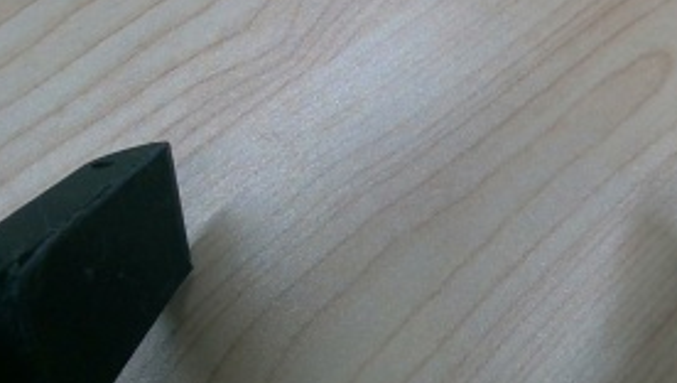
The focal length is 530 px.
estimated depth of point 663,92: 101 mm.
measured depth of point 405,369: 88 mm.
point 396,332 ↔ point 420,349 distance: 5 mm.
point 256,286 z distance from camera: 97 mm.
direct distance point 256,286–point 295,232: 12 mm.
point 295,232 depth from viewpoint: 99 mm.
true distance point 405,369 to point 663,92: 75 mm.
